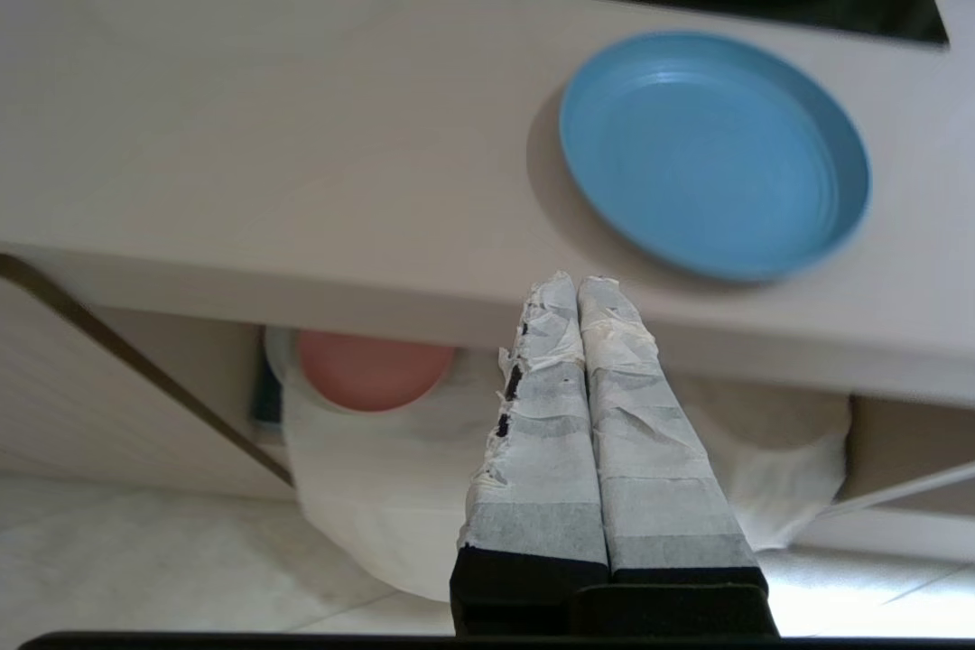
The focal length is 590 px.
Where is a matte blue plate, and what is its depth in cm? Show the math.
Position in the image: (712, 147)
Opposite edges: (564, 99), (863, 211)
Size in the image = √((863 − 564)² + (211 − 99)²) = 319 px
Physical size ≈ 20.1 cm
Distance from the camera = focal length × physical size ÷ size in the image = 590 × 20.1 ÷ 319 = 37.2 cm
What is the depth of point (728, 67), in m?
0.418
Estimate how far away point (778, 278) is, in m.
0.364
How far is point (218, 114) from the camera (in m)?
0.374
